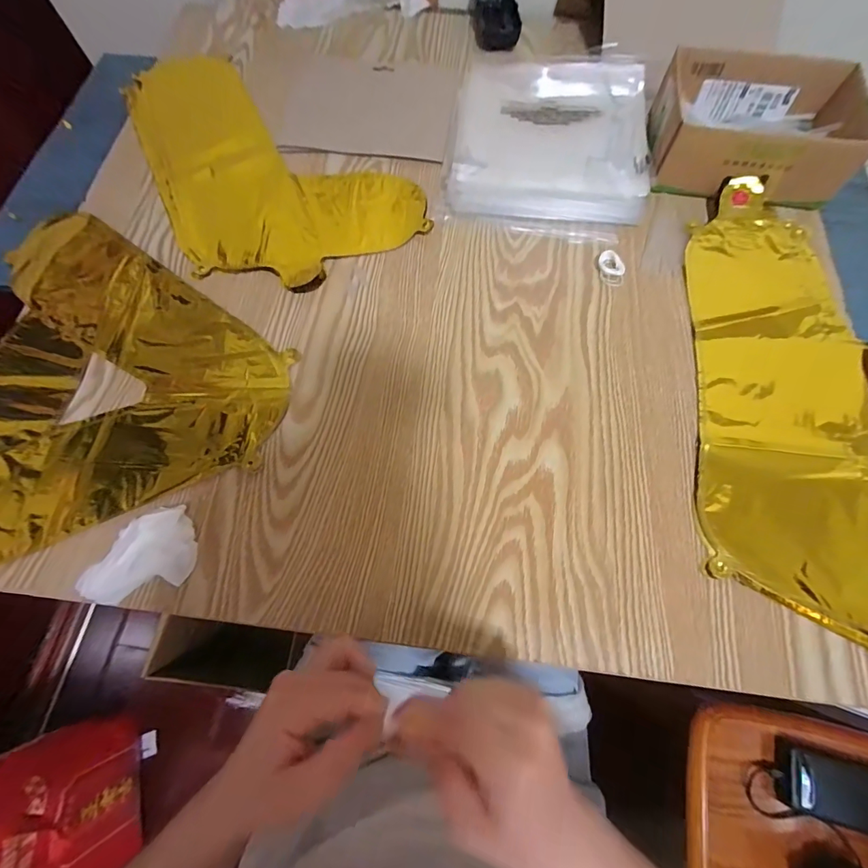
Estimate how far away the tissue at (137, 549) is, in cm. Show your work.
Opposite edges: (76, 583), (197, 544)
True size: about 9.8 cm
Size in pixels = sqrt((197 - 76)^2 + (583 - 544)^2) = 127 px
Focal length: about 410 px
Distance from the camera = focal length * true size / size in pixels = 410 * 9.8 / 127 = 31.6 cm
